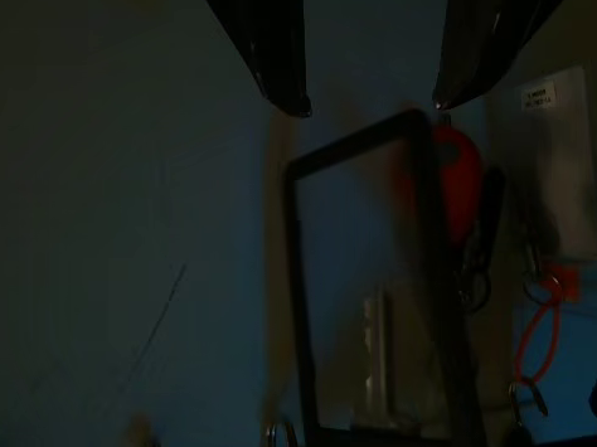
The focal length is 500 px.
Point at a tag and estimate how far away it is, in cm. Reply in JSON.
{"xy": [535, 97], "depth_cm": 26.2}
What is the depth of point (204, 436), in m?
0.170
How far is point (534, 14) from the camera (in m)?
0.076
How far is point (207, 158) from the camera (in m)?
0.190
